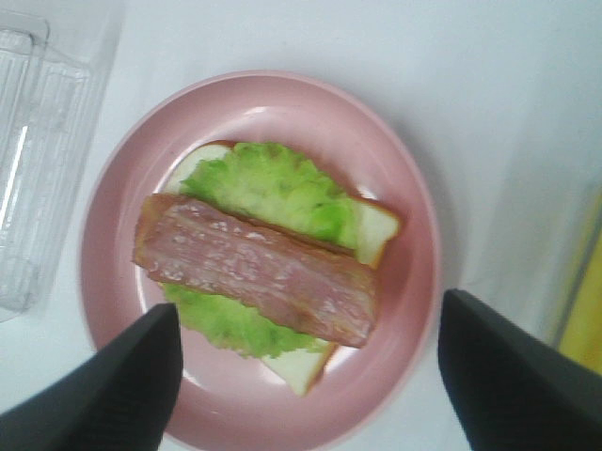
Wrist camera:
quick check: the pink plate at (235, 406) left or right of the tool tip
Tell me briefly.
Left!

Compute the distance between the fingertips and the pinkish streaked meat slice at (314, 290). Roughly is fine. Tell me briefly.
Close to 0.11 m.

In the picture from the camera on the wrist, what's the up/down difference between the pink plate and the gripper's direction line? Roughly is fine. Tell me briefly.
Estimate: 0.13 m down.

With 0.2 m more along my pointing direction, would I still be short of the pink plate?
no

